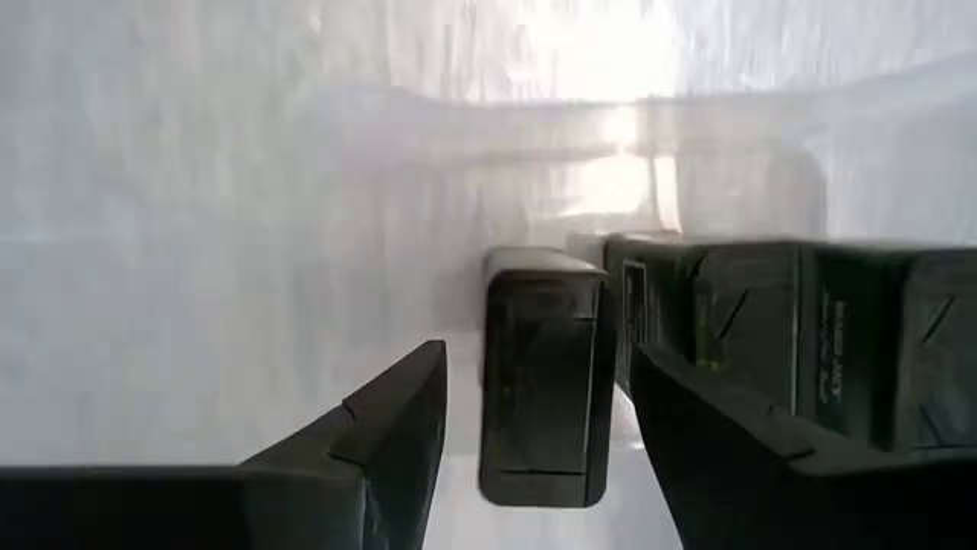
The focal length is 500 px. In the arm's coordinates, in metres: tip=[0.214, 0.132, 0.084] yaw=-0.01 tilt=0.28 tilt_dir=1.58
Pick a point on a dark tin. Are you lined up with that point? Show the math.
Dark tin: pixel (542, 375)
Spot straight below the gripper: (537, 360)
Error right in the image ≈ 0.001 m
Error up in the image ≈ -0.004 m
Image right, in the arm's axes = (cos(yaw), sin(yaw)) = (cos(-0.01), sin(-0.01)) = (1.000, -0.010)
Image up, in the arm's axes = (-sin(yaw), cos(yaw)) = (0.010, 1.000)
Move = error right × image right + error up × image up = 0.001 × (1.000, -0.010) + (-0.004) × (0.010, 1.000) = (0.001, -0.004) m
Goal = tip + move = (0.214, 0.132) + (0.001, -0.004) = (0.215, 0.128) m
Length of the move = √(0.001² + (-0.004)²) = 0.004 m
Lined up (within 0.02 m)? 0.004 < 0.02, so yes
